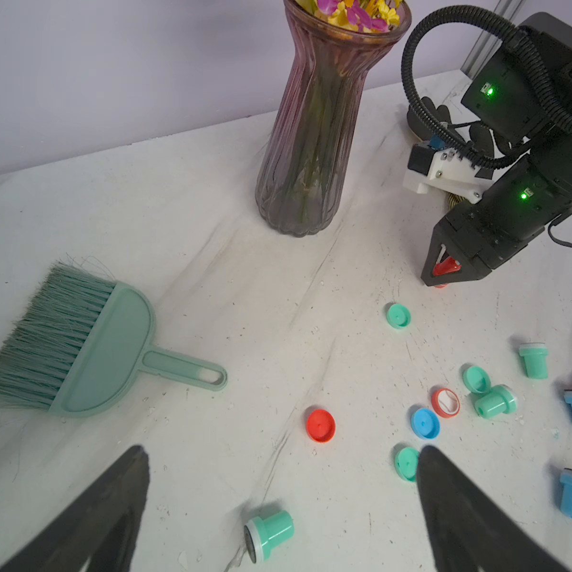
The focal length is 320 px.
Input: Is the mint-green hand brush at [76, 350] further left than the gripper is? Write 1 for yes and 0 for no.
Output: 1
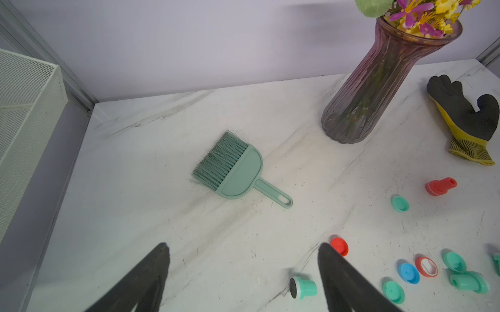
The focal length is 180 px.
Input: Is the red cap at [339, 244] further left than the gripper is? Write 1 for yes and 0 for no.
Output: 0
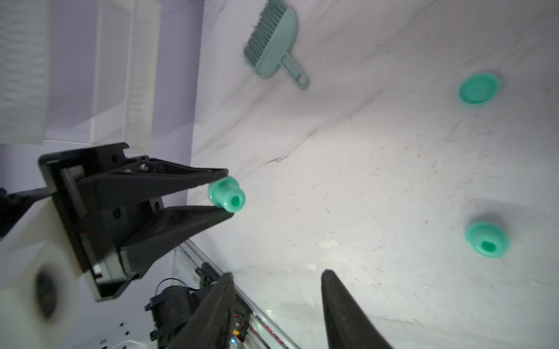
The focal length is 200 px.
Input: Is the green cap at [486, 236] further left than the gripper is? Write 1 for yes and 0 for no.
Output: 0
